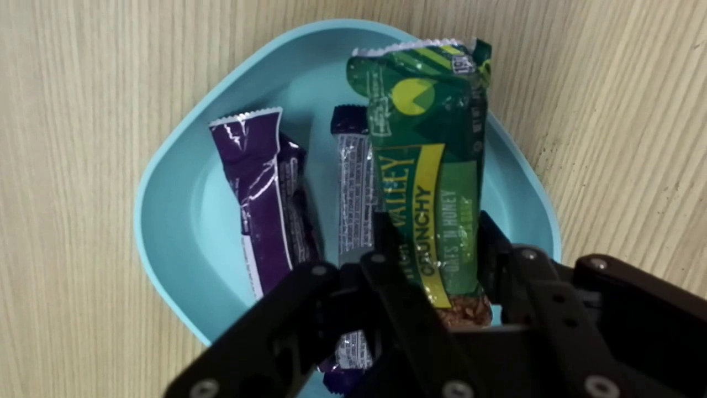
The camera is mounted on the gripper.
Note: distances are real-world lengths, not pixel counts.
As the crow flies, the spot at (48,157) to the spot at (375,273) is 219 millimetres.
From the viewpoint of this photo, the spot at (25,127) is 226 millimetres away.
The spot at (621,87) has a depth from the camera of 193 millimetres.
From where the picture was taken, the spot at (95,37) is about 209 millimetres away.
